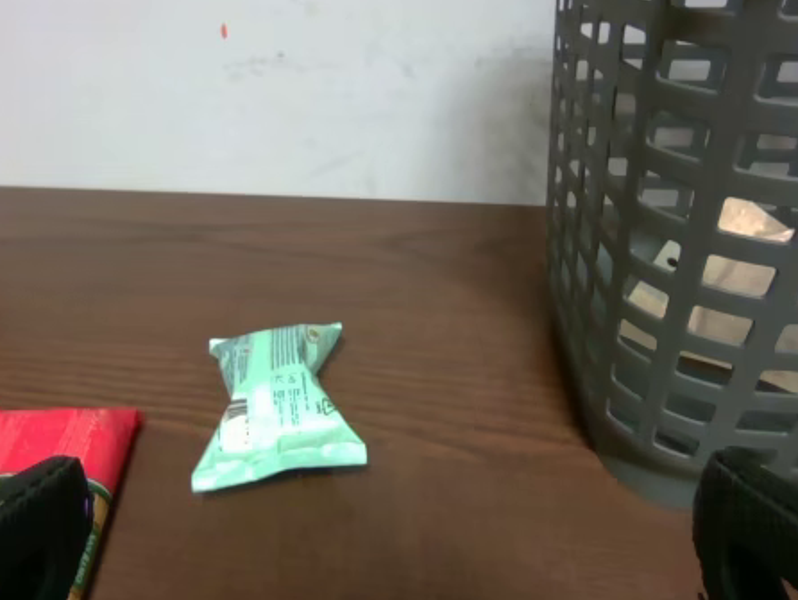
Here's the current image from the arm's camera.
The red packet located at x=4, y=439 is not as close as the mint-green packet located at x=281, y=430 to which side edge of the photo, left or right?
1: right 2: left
1
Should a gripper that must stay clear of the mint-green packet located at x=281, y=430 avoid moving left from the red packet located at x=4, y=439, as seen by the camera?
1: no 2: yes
1
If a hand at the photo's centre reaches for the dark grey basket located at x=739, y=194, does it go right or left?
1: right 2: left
1
